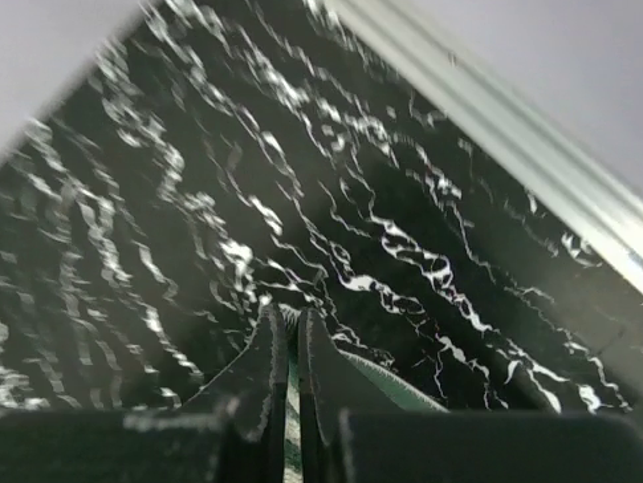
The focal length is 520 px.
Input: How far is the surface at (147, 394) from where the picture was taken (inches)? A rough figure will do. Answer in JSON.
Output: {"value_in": 22}
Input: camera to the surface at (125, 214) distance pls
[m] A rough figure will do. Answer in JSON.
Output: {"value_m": 0.62}
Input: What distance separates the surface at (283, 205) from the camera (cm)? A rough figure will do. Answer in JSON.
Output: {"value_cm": 56}
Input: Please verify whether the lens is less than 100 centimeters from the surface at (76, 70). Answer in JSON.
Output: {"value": true}
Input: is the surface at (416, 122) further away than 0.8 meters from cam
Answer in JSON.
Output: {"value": false}
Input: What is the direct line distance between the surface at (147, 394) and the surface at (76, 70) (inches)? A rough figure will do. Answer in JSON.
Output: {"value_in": 17}
